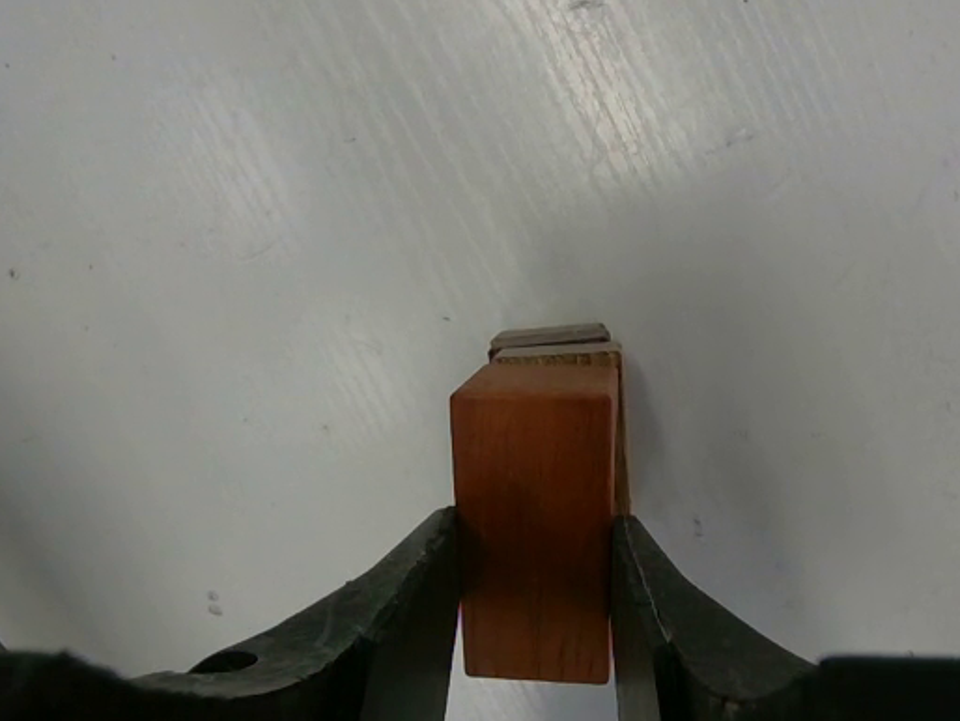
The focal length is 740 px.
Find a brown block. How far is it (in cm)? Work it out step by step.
Location: (533, 426)
Endpoints: (460, 523), (611, 523)
Span in the image = 611 - 460 = 151 px
Real span ~ 2.9 cm
Depth = focal length * real span / span in the image = 740 * 2.9 / 151 = 14.2 cm
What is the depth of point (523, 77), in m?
0.186
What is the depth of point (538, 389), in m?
0.134
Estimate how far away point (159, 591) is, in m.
0.243
